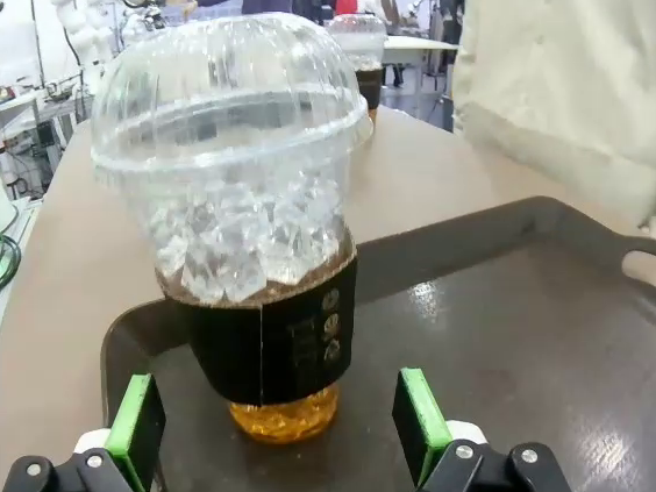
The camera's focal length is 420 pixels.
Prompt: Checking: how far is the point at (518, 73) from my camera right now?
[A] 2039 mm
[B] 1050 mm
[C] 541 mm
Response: C

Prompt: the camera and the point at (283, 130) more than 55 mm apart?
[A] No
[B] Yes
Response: B

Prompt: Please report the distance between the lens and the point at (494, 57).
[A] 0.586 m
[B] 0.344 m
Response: A

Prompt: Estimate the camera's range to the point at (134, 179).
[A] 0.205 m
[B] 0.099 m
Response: B

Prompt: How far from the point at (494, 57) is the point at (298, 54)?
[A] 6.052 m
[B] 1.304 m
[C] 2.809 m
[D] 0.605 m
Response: D

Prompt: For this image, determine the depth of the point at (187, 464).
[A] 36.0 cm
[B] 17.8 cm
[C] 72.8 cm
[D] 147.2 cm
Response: B

